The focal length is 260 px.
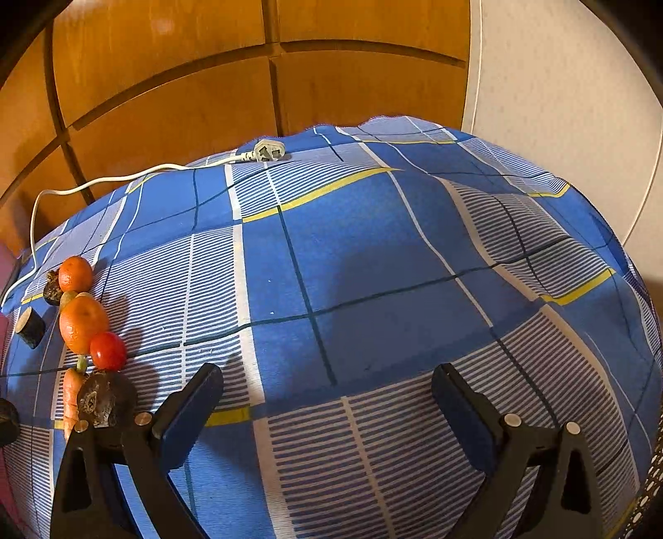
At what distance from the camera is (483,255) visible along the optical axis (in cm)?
16.3

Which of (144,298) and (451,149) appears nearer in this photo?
(144,298)

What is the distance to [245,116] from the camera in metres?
0.318

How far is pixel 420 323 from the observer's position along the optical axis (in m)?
0.130

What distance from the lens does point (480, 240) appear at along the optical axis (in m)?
0.169

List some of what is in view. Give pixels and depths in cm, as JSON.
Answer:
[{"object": "plug", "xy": [269, 151], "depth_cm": 26.2}]

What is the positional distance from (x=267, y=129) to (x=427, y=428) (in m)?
0.431

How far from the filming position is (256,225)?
0.194 metres

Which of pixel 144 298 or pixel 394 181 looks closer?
pixel 144 298

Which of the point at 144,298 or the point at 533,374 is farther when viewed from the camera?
the point at 144,298

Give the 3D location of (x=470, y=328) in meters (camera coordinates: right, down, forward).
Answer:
(0.081, 0.022, 0.125)

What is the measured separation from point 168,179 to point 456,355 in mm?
338

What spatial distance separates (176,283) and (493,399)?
208mm

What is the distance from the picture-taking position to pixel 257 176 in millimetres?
211

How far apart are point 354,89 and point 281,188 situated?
0.948 feet

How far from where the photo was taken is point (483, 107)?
34.8cm

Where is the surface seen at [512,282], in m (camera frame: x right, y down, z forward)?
(0.128, -0.005, 0.140)

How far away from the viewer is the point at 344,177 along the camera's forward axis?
7.74 inches
